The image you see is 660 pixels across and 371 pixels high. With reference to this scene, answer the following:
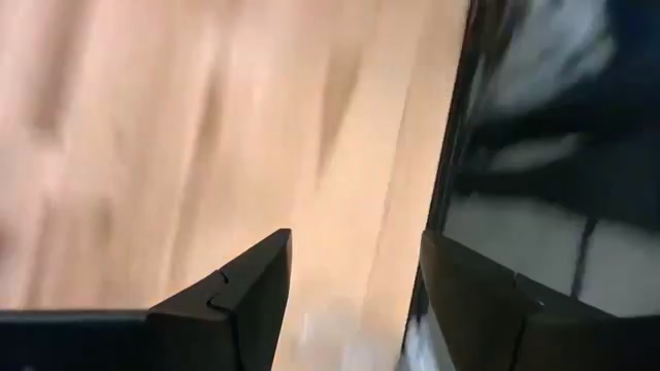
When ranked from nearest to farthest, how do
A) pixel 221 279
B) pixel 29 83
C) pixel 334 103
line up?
1. pixel 221 279
2. pixel 29 83
3. pixel 334 103

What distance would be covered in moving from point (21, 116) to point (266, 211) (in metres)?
0.19

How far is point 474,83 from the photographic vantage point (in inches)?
14.66

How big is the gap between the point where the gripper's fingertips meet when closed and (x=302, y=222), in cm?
20.8

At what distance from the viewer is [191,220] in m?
0.28

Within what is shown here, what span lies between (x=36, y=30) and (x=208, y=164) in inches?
5.84

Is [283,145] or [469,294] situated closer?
[469,294]

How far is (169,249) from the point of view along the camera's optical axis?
0.896 ft

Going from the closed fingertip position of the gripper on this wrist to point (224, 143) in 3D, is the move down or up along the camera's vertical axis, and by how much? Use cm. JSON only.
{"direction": "up", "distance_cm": 5.7}

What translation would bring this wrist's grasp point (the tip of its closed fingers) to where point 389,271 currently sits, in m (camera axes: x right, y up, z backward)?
(0.050, -0.068, -0.240)

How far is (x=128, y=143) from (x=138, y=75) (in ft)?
0.18

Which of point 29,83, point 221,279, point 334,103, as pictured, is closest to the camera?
point 221,279

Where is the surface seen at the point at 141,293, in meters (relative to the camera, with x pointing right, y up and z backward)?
(-0.153, -0.085, -0.267)

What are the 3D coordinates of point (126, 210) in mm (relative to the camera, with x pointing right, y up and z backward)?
(-162, -18, -261)

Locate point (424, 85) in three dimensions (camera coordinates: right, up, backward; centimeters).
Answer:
(9.8, 11.0, -35.6)

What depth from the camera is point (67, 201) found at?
247 mm

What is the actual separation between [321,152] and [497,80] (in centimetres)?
21.7

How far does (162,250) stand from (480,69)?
0.37m

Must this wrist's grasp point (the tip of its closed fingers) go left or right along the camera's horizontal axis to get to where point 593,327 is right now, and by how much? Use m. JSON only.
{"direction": "right", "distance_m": 0.026}

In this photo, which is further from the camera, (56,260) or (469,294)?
(56,260)

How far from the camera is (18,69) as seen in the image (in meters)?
0.23

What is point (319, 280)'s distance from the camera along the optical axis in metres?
0.32

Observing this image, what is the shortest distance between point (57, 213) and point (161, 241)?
2.91 inches

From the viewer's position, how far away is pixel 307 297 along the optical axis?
31.8cm

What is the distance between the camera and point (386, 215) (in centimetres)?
34.6

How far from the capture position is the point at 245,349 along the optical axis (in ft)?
0.21

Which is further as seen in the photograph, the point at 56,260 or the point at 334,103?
the point at 334,103
